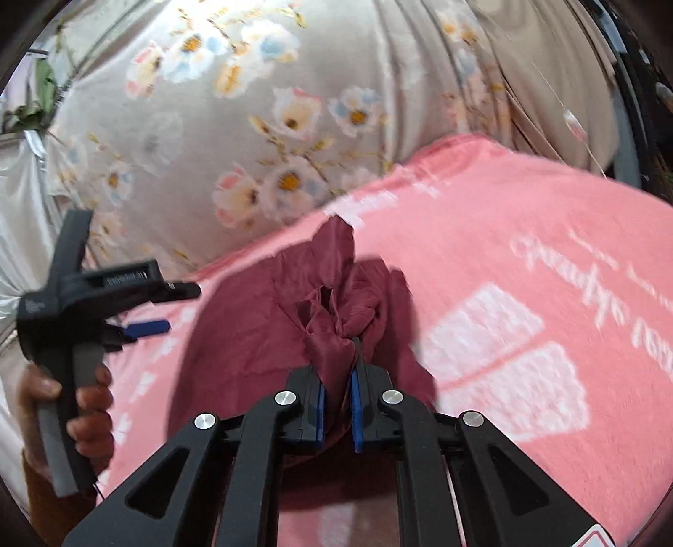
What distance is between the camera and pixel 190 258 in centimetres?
85.7

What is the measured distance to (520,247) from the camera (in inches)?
11.11

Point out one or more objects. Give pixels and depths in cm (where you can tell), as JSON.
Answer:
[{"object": "pink blanket", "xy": [484, 261], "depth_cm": 30.1}, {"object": "jacket", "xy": [253, 303]}]

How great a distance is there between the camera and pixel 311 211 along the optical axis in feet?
2.843

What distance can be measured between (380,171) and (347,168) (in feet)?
0.354

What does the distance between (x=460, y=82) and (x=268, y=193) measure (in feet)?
2.419

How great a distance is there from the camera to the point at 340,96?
65.3cm

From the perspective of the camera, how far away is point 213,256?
0.875m

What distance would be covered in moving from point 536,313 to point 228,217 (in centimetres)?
84.3

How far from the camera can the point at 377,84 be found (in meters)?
0.633

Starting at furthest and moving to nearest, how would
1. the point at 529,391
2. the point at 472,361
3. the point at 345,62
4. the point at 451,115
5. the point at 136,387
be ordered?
the point at 451,115 > the point at 345,62 > the point at 136,387 > the point at 472,361 > the point at 529,391

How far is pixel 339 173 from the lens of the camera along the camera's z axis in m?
0.808

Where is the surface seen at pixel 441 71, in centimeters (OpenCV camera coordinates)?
(33.1, -68.2, 58.5)

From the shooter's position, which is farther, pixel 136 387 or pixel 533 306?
pixel 136 387

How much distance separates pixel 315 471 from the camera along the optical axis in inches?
6.98

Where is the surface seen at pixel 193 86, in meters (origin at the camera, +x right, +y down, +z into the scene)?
(-0.434, -0.589, 0.521)

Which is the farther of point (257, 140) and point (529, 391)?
point (257, 140)

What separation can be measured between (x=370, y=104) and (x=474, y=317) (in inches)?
28.80
